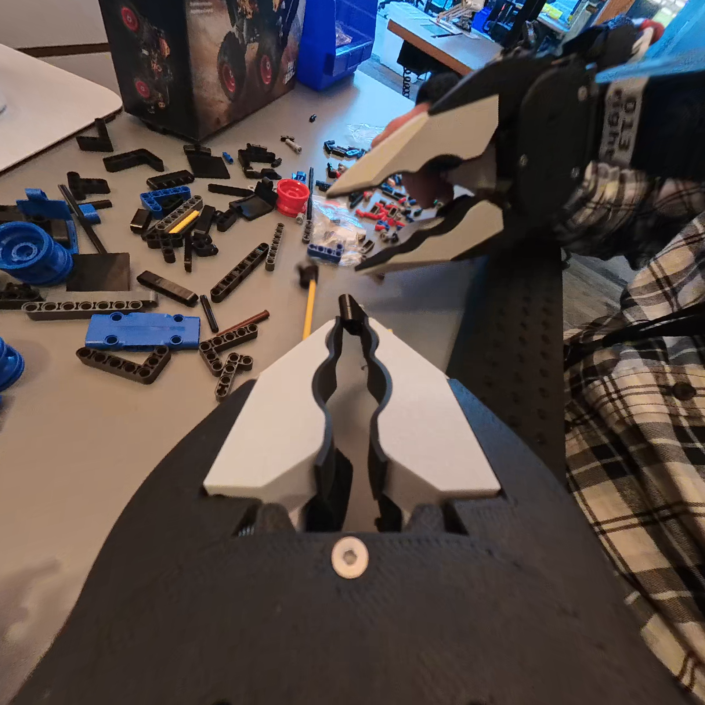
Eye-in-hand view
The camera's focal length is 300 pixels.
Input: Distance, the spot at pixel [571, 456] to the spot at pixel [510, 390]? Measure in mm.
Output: Roughly 66 millimetres.
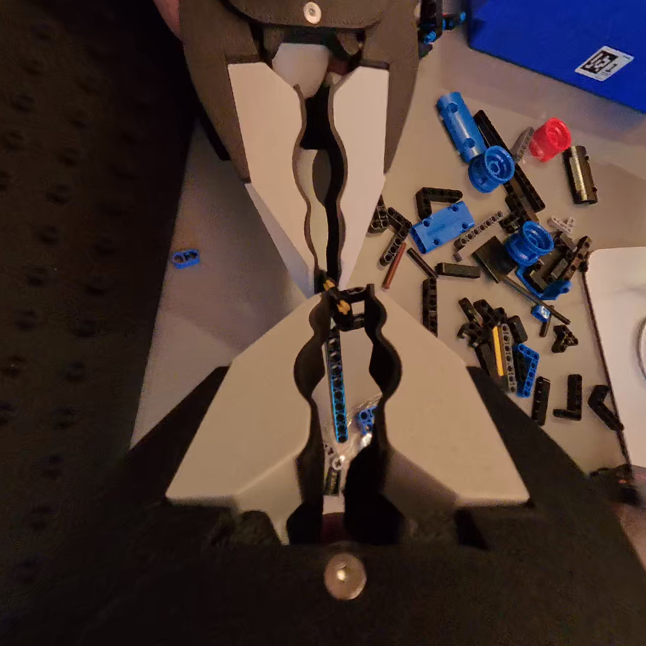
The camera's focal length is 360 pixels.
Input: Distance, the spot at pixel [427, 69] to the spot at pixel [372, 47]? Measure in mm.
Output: Roughly 204 millimetres.
